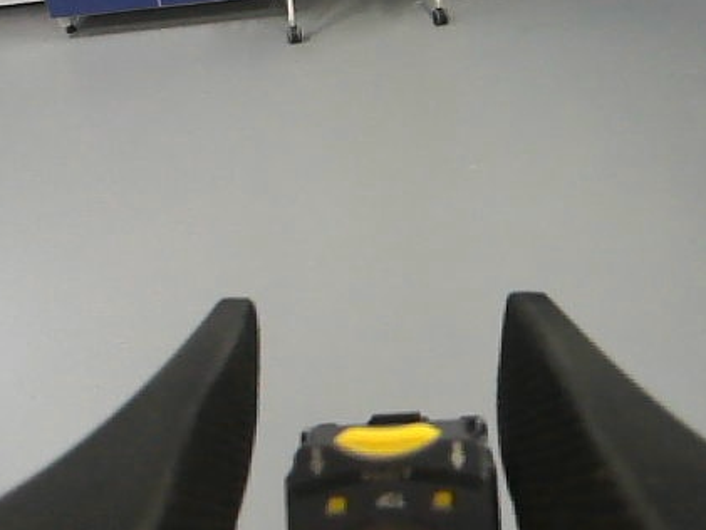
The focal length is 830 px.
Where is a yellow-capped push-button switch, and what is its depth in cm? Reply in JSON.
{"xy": [386, 440], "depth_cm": 13.5}
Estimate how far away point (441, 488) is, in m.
0.12
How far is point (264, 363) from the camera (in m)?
1.53
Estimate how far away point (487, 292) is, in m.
1.61
